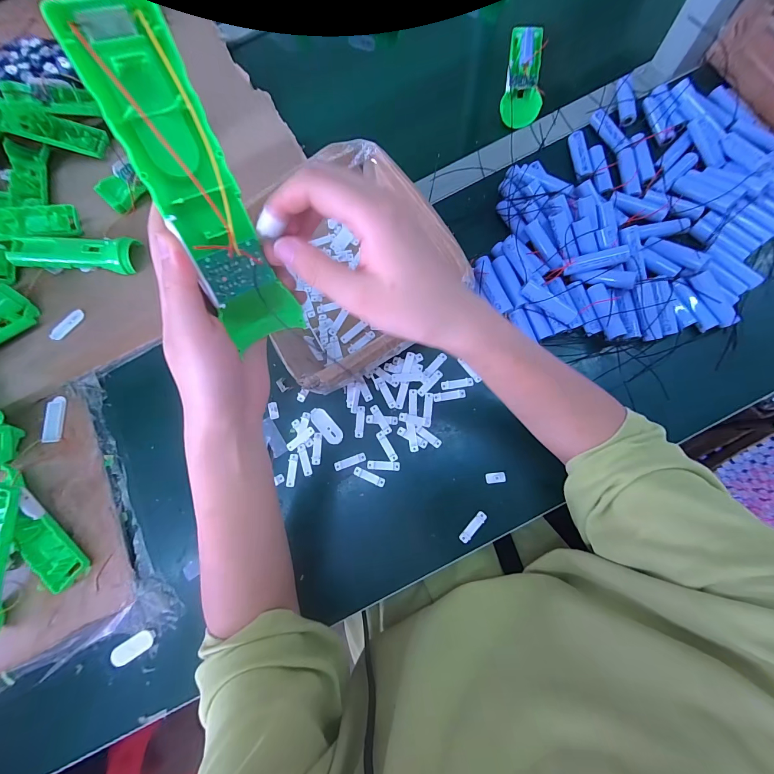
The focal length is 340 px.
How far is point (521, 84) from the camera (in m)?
0.462
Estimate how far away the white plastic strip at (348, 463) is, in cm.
39.3
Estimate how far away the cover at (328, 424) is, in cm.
40.4
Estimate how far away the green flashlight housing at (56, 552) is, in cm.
38.1
